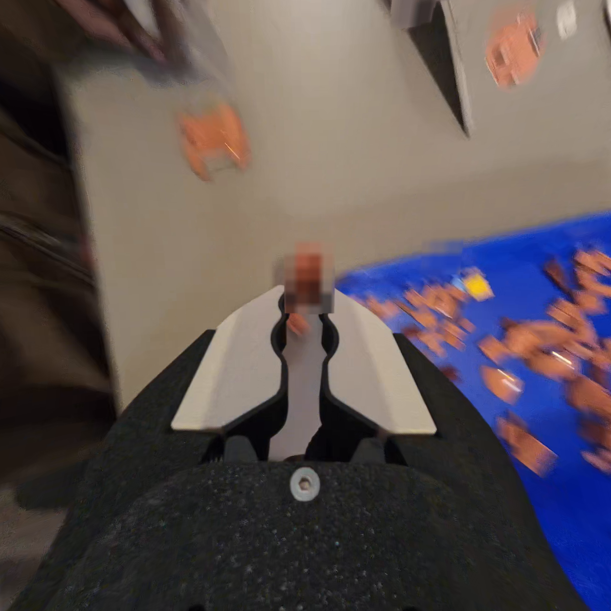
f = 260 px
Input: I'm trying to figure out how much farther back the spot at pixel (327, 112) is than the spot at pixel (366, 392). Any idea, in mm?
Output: 191 mm
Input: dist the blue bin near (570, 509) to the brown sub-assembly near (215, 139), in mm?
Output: 440 mm
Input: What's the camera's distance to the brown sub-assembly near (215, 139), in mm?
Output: 250 mm
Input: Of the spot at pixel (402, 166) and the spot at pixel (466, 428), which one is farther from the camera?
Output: the spot at pixel (402, 166)
